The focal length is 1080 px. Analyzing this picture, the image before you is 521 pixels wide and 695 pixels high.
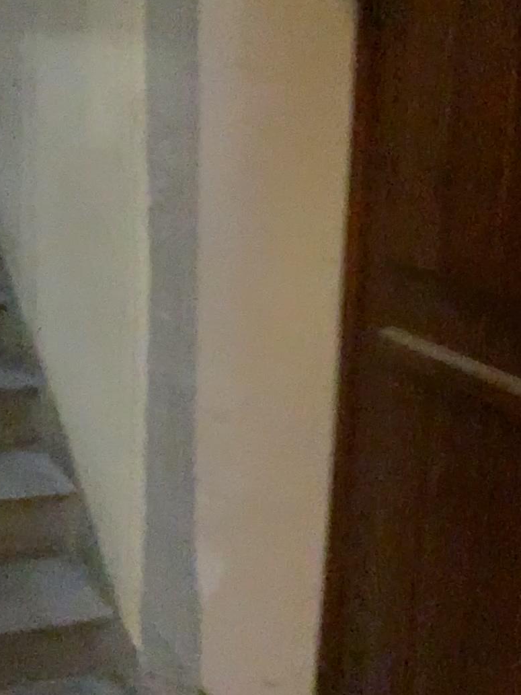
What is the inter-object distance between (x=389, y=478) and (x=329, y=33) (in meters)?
0.73

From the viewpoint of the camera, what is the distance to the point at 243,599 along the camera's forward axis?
194 cm

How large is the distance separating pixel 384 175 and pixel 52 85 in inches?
44.2

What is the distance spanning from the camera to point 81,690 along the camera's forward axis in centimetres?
233

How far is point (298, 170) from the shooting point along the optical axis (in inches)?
70.6

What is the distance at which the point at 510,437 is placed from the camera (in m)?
1.41

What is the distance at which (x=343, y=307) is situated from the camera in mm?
1843

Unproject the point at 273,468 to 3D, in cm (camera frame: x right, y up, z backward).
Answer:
(2, -21, -190)

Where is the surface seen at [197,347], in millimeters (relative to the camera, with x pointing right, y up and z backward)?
(-104, 1, -1827)

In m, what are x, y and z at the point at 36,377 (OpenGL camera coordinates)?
(-0.59, -0.08, -2.89)

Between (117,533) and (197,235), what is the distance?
85 cm

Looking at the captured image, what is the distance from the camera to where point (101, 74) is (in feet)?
7.14

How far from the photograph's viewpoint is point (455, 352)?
1.54 m

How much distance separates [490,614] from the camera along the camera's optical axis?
1.48 metres

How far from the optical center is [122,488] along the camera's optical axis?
2.31 metres
